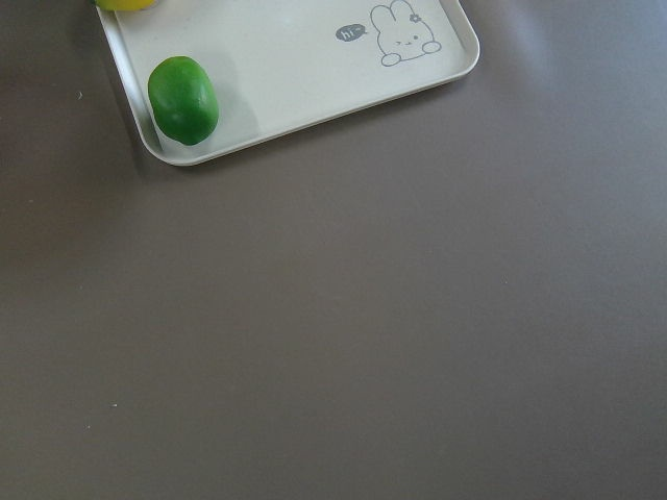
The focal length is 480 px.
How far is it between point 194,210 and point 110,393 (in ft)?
0.488

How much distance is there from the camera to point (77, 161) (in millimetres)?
388

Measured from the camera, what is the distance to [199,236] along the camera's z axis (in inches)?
15.05

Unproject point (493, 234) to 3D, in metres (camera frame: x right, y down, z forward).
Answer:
(0.134, -0.014, 0.405)

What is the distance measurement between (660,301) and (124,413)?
1.427ft

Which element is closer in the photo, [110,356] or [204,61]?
[110,356]

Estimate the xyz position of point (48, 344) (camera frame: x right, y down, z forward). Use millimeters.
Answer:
(-209, 68, 353)

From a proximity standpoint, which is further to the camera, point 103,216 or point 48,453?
point 103,216

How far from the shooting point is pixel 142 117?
0.395m

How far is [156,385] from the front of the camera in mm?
353

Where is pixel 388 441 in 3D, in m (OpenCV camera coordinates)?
(0.041, 0.140, 0.359)

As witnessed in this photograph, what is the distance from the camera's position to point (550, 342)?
388 mm

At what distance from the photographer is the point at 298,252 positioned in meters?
0.387

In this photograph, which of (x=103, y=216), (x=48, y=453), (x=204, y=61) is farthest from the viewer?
(x=204, y=61)

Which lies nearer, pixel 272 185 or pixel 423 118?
pixel 272 185

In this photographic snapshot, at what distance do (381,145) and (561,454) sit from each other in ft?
0.931

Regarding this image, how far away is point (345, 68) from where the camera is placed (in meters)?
0.427

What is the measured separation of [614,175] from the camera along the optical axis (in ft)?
1.408

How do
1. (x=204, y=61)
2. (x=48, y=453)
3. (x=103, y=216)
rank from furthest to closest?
(x=204, y=61) → (x=103, y=216) → (x=48, y=453)

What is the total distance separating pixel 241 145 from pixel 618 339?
0.346 m

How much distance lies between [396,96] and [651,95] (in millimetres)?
247

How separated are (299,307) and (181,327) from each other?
0.294ft

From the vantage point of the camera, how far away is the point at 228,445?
0.348m
